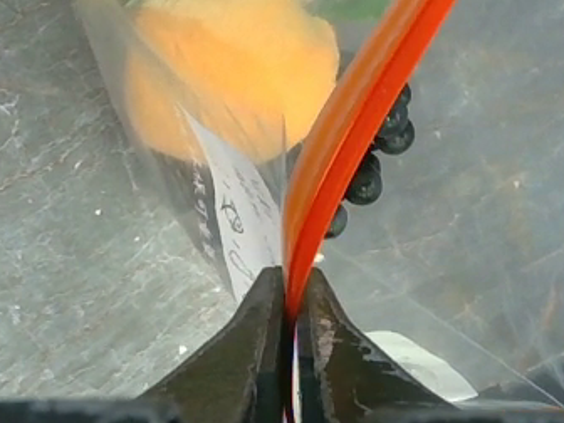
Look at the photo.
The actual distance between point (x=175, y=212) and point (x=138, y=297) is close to 5.2 cm.
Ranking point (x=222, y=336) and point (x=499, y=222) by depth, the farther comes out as point (x=499, y=222).
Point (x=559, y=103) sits 45.3 cm from the camera.
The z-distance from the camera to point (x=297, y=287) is 12.7 cm.
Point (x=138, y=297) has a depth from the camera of 36.6 cm.
